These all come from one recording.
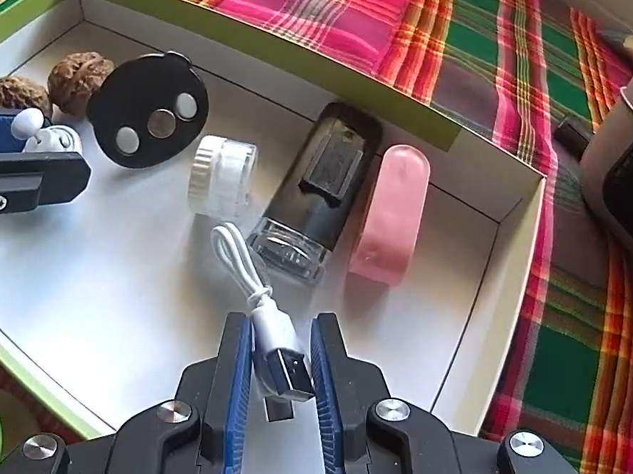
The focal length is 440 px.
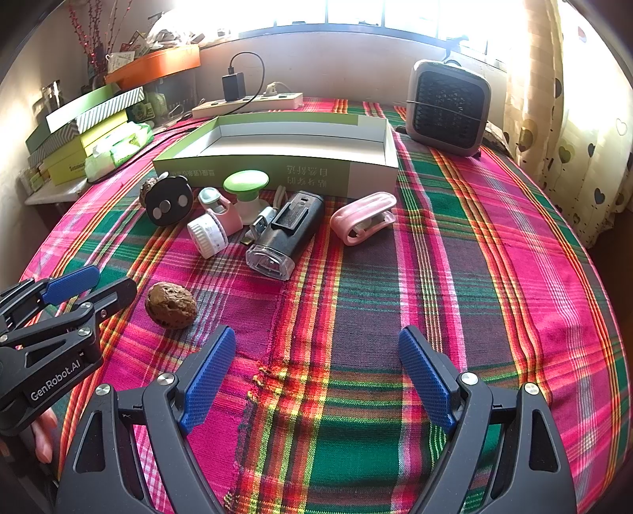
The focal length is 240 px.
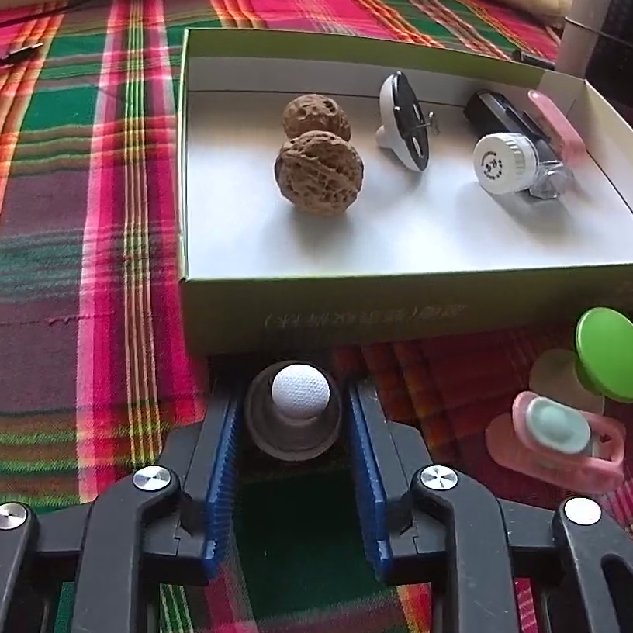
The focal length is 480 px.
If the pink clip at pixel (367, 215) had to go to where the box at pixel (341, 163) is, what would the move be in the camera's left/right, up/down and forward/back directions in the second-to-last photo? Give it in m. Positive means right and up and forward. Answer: -0.013, 0.045, 0.023
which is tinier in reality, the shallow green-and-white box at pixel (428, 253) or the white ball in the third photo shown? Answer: white ball
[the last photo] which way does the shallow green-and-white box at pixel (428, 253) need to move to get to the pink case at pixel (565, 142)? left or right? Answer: right
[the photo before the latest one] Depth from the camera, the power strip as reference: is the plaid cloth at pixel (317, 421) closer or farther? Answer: closer
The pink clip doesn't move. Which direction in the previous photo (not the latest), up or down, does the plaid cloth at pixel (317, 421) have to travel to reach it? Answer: up
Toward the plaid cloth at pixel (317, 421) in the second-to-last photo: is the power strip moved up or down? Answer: down
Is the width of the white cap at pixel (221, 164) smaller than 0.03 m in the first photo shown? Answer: yes
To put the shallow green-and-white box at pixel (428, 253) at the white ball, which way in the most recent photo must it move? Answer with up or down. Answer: down
